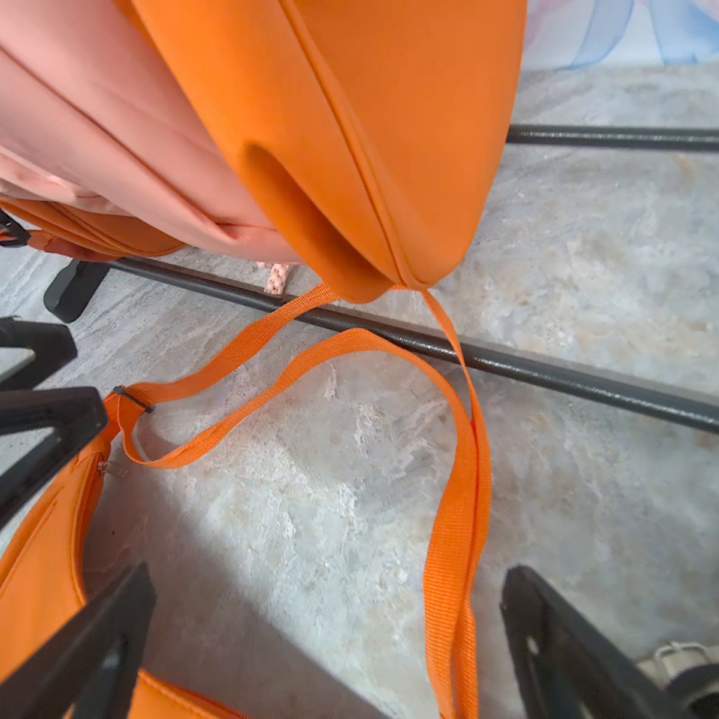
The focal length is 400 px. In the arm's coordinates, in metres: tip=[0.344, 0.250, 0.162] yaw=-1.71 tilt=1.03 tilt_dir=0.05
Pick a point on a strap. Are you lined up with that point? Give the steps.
Strap: at (465, 505)
Going straight down, the gripper lands at: (415, 605)
Error right in the picture ~ 0.032 m
Error up in the picture ~ 0.042 m
Picture right, in the arm's axes = (cos(yaw), sin(yaw)) = (cos(-1.71), sin(-1.71)) = (-0.139, -0.990)
Picture up, in the arm's axes = (-sin(yaw), cos(yaw)) = (0.990, -0.139)
Move = error right * picture right + error up * picture up = 0.032 * (-0.139, -0.990) + 0.042 * (0.990, -0.139) = (0.037, -0.038) m
New position = tip + move = (0.344, 0.250) + (0.037, -0.038) = (0.381, 0.212) m
Distance to move = sqrt(0.037**2 + (-0.038)**2) = 0.053 m
Lined up (within 0.02 m)? 0.053 >= 0.02, so no
